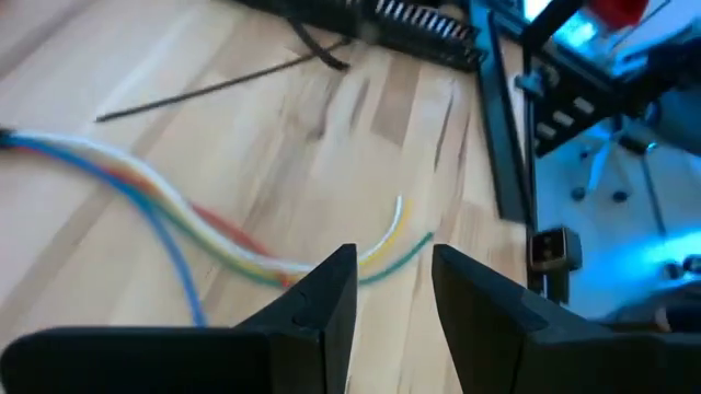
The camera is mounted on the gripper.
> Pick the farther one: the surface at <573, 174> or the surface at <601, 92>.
the surface at <573, 174>
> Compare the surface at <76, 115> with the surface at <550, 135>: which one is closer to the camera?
the surface at <76, 115>
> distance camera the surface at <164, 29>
35.4 centimeters
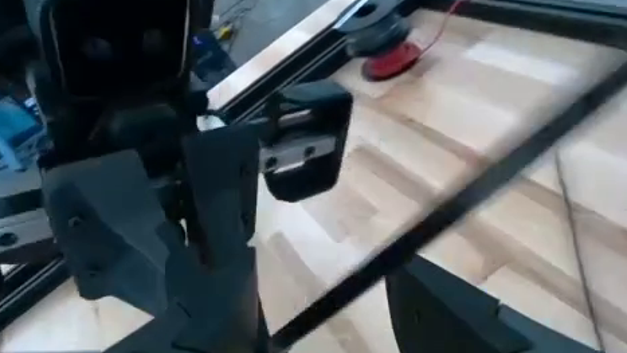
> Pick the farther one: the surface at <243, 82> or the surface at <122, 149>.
the surface at <243, 82>
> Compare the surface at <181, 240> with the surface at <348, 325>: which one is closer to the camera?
the surface at <181, 240>
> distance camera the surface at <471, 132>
37.1 centimeters
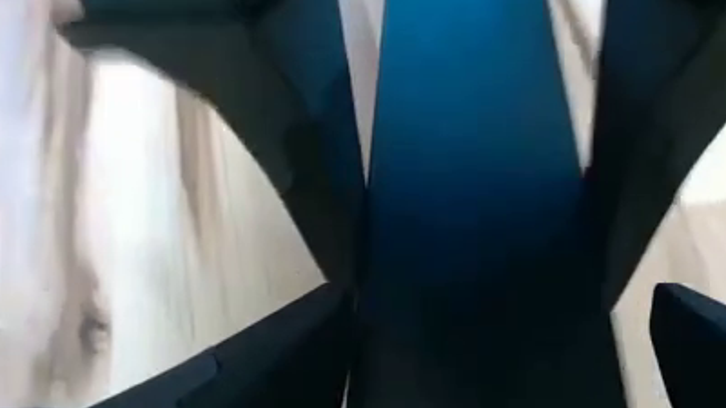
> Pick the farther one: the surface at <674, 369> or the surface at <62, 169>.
the surface at <62, 169>
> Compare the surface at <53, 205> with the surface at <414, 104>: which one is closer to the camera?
the surface at <414, 104>
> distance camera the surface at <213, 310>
16.2 centimeters
